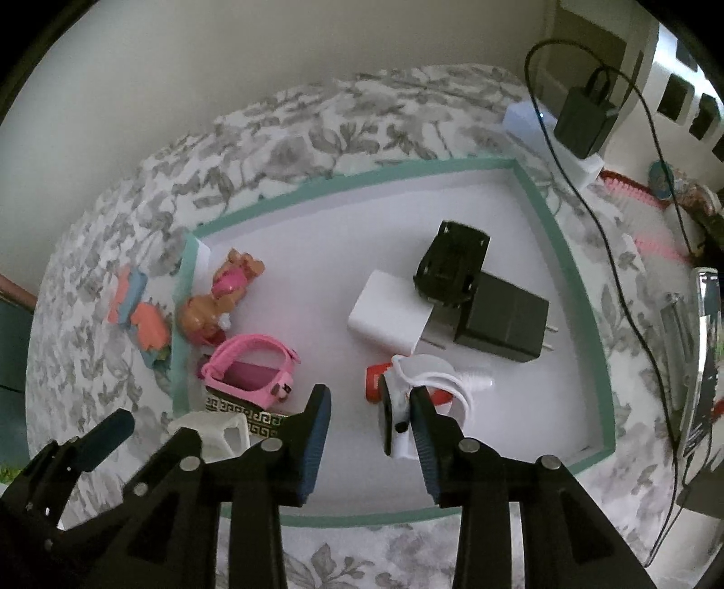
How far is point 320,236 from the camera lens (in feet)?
0.69

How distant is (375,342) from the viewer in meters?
0.17

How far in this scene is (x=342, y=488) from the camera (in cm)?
15.7

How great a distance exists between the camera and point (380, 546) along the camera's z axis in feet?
0.47

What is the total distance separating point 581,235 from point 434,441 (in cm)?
22.3

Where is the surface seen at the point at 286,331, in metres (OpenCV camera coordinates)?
(-0.058, 0.009, 0.194)

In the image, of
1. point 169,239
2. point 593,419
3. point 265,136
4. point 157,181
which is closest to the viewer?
point 593,419

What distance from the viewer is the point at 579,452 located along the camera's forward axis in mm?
135

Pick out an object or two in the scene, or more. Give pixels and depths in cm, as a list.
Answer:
- black charger (502, 317): 14.5 cm
- white power strip (531, 134): 20.4 cm
- white watch (402, 397): 12.2 cm
- pink watch (254, 367): 18.1 cm
- white charger (388, 312): 15.7 cm
- black clip (452, 263): 15.3 cm

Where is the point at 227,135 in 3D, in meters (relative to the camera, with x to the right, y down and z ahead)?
(-0.202, -0.265, 0.301)

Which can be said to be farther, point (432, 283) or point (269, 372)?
point (269, 372)

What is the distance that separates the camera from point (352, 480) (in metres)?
0.16

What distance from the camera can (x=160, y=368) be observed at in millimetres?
209

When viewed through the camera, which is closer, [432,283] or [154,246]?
[432,283]

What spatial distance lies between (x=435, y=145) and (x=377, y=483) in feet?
0.95

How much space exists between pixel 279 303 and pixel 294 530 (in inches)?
6.69

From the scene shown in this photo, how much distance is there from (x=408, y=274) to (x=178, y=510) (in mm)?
183

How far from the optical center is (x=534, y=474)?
64 millimetres
